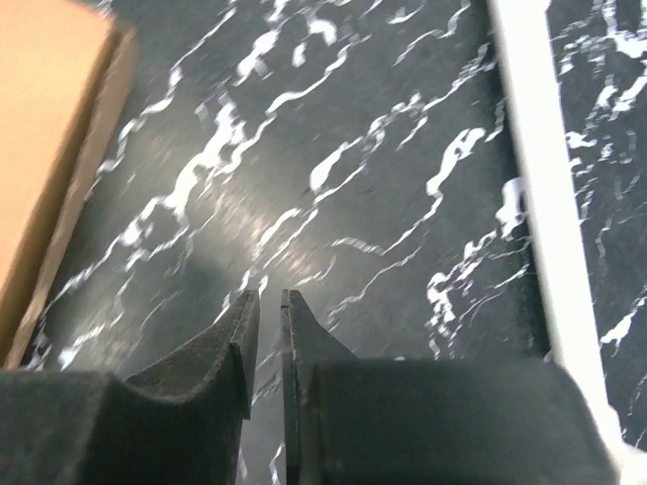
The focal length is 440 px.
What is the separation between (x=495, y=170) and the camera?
0.930 ft

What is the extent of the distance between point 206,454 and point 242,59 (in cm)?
21.7

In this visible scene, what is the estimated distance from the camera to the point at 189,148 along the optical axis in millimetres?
225

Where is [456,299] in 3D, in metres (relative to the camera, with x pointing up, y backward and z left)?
(-0.036, -0.279, -0.082)

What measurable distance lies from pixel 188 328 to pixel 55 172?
0.351ft

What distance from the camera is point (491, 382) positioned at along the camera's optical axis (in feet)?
0.11

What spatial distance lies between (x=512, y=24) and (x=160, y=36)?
0.20 meters

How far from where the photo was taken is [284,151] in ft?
0.79

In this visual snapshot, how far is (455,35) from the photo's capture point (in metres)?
0.27

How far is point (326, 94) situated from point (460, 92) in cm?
8.7

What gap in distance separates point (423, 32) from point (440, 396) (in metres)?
0.27

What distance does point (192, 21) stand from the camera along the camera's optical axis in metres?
0.22

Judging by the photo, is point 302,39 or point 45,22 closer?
point 45,22

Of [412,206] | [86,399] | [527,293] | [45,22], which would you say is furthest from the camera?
[527,293]

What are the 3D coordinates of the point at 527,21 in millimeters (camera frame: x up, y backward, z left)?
(124, -255, -114)

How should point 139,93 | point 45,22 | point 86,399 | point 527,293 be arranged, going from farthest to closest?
point 527,293 → point 139,93 → point 45,22 → point 86,399

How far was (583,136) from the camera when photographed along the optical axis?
0.998ft

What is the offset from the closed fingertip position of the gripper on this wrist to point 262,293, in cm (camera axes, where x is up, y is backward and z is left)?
(-0.9, -9.2, 1.5)

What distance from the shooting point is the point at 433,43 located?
0.27 m

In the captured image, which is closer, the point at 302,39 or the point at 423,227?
the point at 302,39

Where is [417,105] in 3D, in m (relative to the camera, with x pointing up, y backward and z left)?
(0.081, -0.265, -0.055)

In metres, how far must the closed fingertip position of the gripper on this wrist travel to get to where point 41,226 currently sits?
0.10

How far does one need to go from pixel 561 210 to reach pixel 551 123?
0.168 feet

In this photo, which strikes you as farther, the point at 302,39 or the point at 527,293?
the point at 527,293

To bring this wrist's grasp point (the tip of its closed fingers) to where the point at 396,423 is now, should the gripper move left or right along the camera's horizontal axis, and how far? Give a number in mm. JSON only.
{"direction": "right", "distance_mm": 24}

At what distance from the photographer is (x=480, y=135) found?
27.9 centimetres

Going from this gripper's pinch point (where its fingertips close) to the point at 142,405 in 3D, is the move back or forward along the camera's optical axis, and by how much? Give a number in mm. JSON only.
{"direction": "back", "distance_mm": 108}
